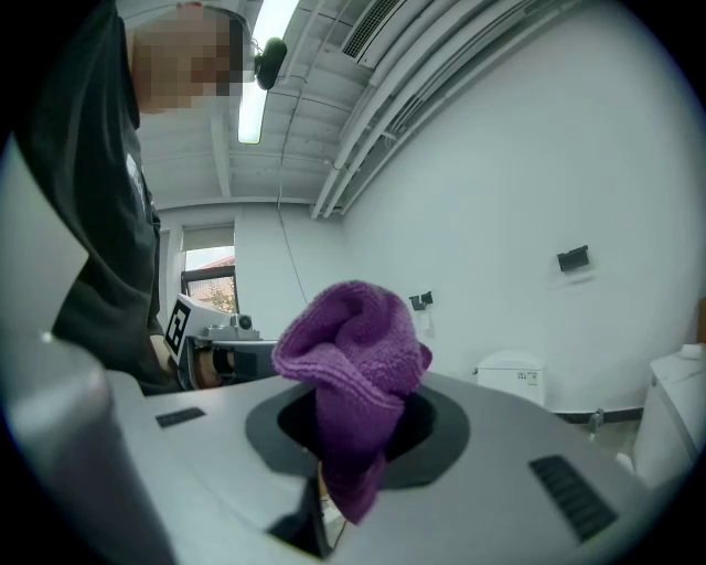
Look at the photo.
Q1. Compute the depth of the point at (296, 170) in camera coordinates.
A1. The point at (296, 170) sits about 176.1 cm away.

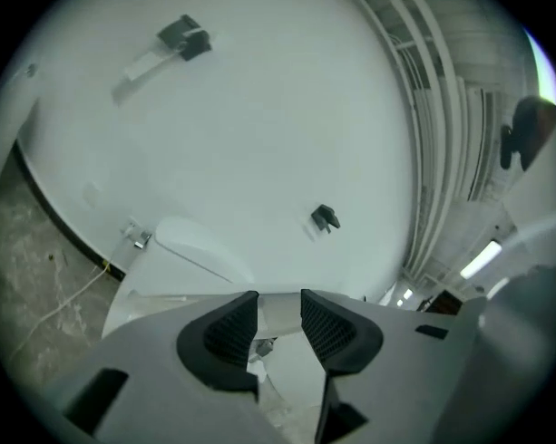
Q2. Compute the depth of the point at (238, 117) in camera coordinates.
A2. The point at (238, 117) sits about 45.7 cm away.

